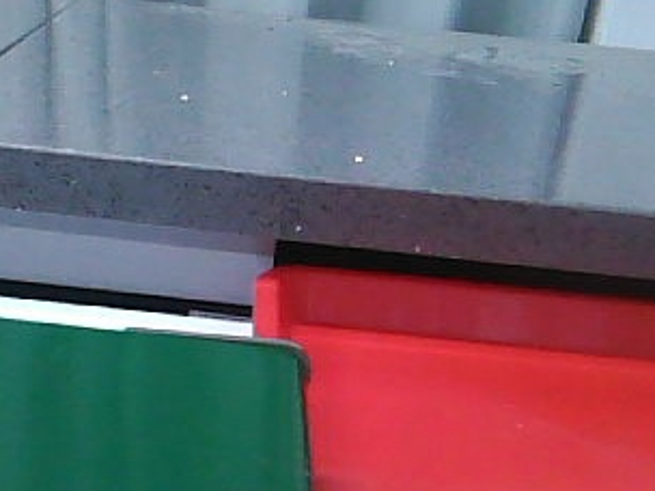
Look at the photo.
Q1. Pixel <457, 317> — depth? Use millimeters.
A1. 627 mm from the camera.

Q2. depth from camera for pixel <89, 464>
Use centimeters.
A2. I'd say 34.4 cm.

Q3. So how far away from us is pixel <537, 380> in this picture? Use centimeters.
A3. Maybe 60.2 cm.

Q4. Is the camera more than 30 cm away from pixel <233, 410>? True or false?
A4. True

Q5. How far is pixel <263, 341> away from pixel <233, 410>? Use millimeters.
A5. That's roughly 59 mm.

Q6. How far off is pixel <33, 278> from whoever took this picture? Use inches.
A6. It's about 24.4 in away.

